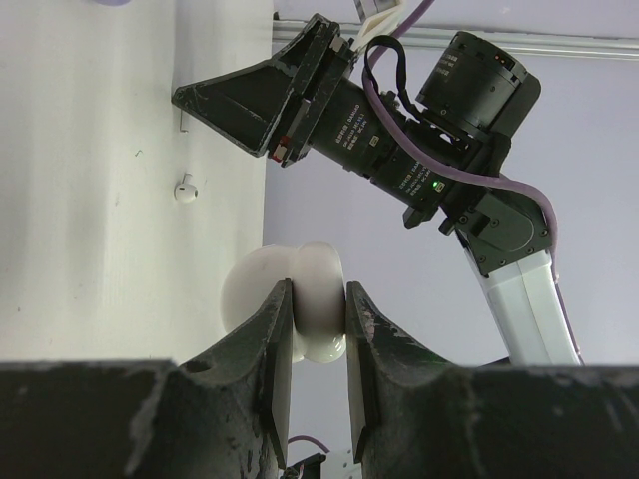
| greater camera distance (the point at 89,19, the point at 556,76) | The point at 556,76. |
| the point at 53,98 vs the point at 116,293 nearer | The point at 53,98. |
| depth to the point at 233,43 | 0.448 meters. |
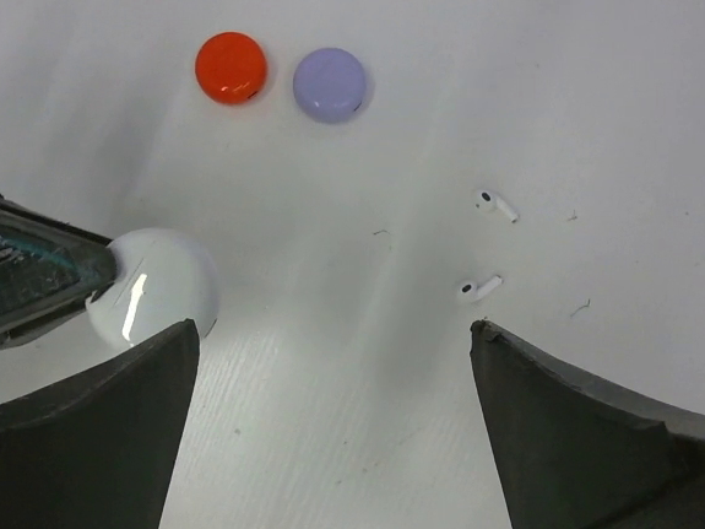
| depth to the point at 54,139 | 0.336 meters. |
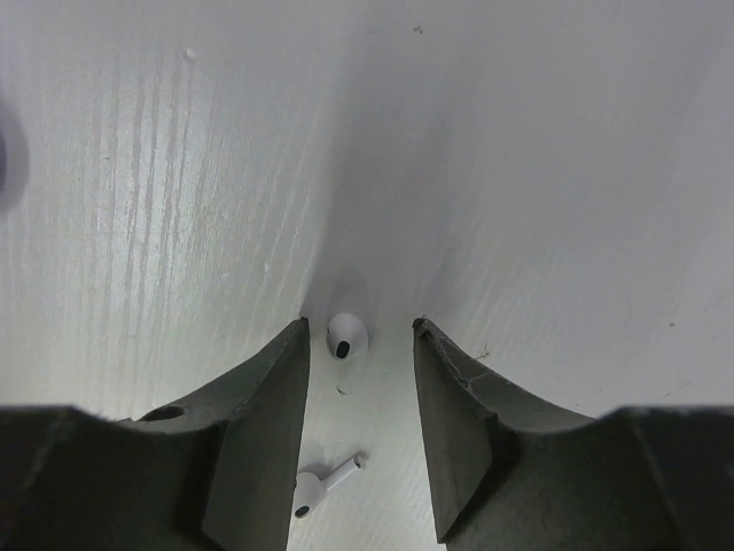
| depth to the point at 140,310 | 0.143 meters. |
